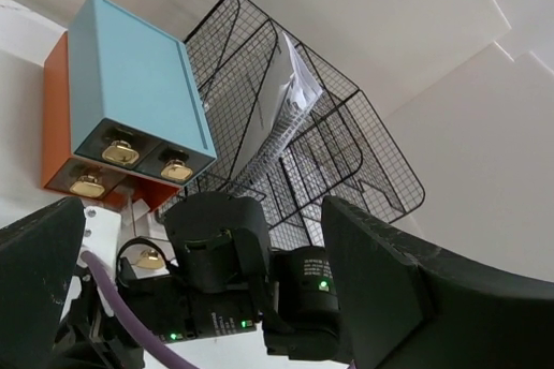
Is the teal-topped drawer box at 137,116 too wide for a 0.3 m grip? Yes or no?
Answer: no
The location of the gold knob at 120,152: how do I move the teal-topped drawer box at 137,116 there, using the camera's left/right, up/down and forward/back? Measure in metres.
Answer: 0.02 m to the left; 0.04 m down; 0.01 m back
